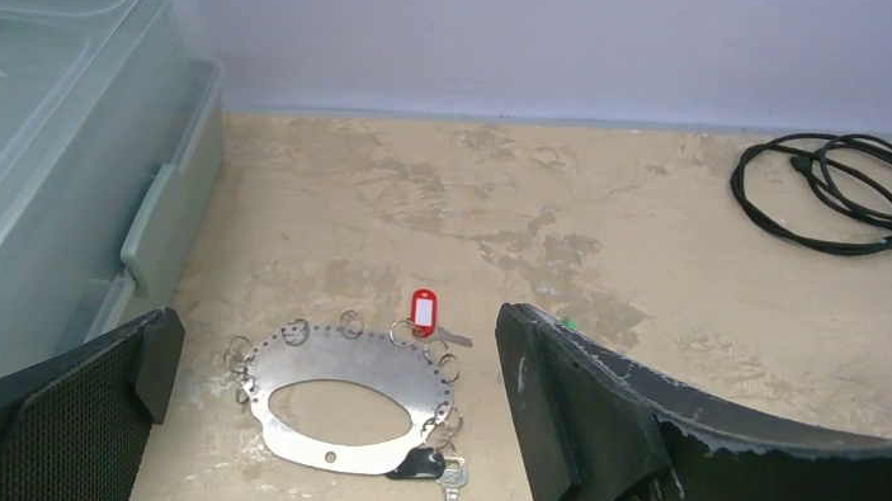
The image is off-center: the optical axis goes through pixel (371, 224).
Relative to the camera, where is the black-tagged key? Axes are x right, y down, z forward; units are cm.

4.0, 17.9, 41.0

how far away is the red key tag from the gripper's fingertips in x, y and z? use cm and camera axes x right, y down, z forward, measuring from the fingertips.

5.7, 4.4, 35.1

